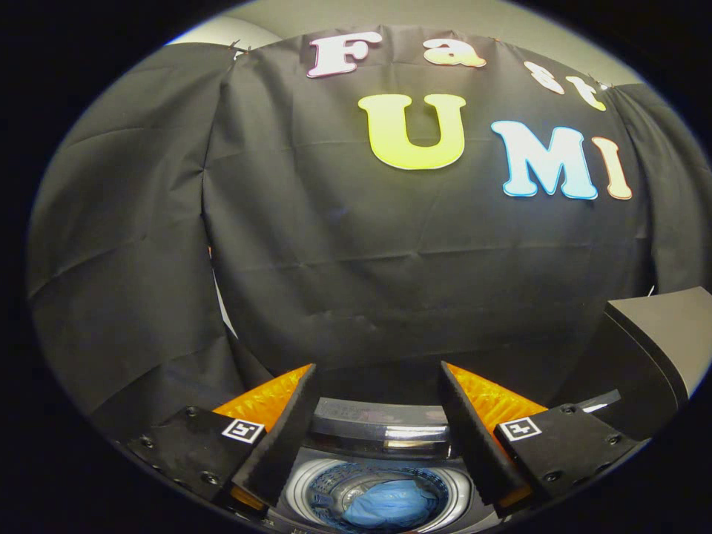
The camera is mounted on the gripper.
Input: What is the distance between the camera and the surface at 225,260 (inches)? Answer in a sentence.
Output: The surface at 225,260 has a depth from the camera of 23.7 in.
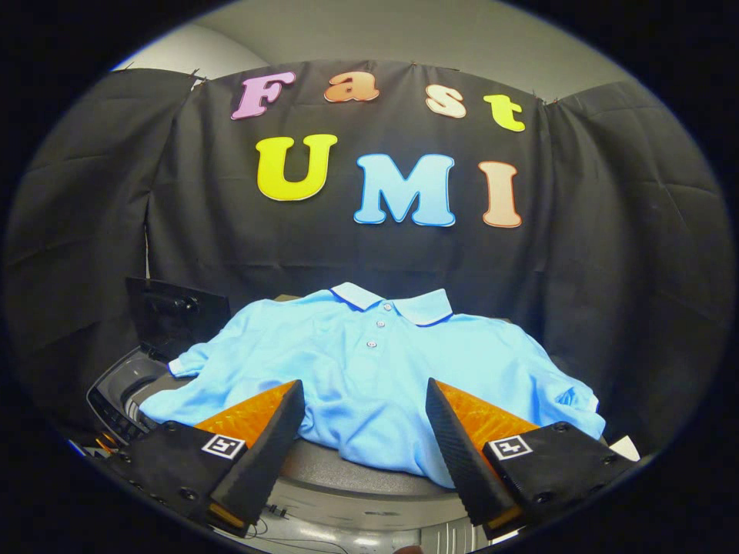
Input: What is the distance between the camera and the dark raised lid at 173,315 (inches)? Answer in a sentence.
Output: The dark raised lid at 173,315 has a depth from the camera of 15.3 in.
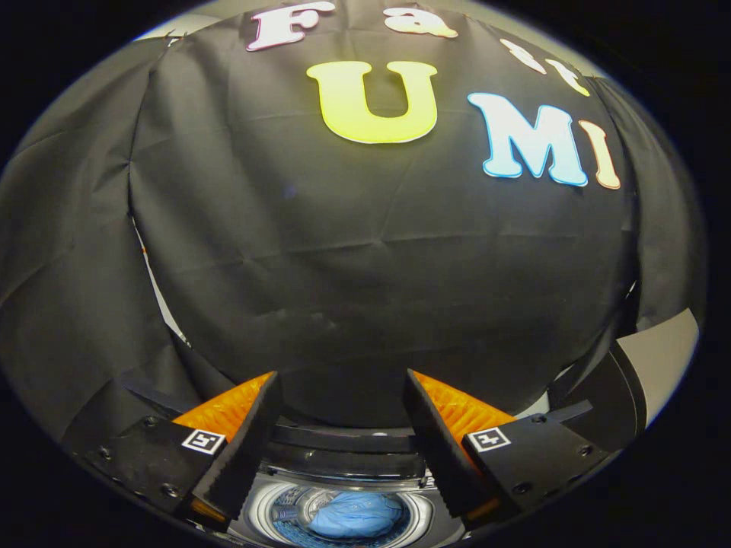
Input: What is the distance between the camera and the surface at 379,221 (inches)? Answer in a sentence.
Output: The surface at 379,221 has a depth from the camera of 22.4 in.
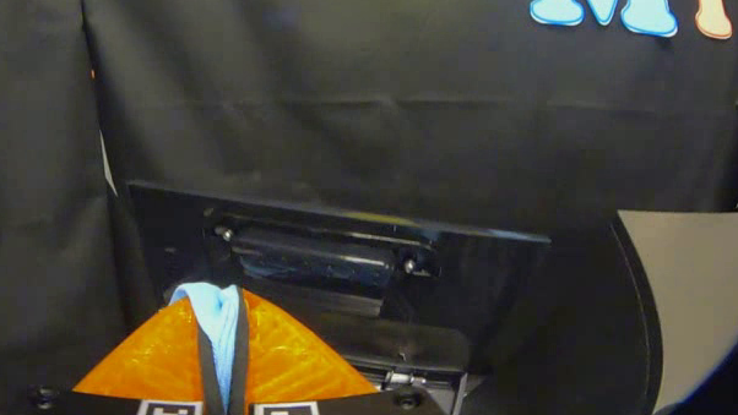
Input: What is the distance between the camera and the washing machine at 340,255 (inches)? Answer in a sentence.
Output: The washing machine at 340,255 has a depth from the camera of 11.8 in.
